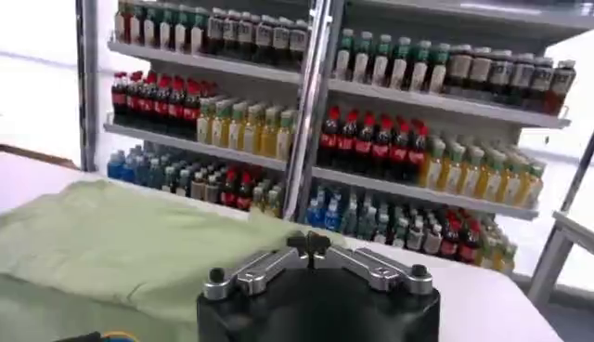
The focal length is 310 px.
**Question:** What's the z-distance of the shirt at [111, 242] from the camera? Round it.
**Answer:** 0.44 m

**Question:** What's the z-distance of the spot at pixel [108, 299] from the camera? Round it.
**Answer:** 0.33 m

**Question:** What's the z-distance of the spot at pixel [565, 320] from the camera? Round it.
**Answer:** 1.79 m

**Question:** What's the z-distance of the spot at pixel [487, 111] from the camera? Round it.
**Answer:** 1.13 m

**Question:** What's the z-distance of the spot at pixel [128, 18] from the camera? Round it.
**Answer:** 1.32 m

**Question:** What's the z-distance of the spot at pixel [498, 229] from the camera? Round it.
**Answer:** 1.34 m

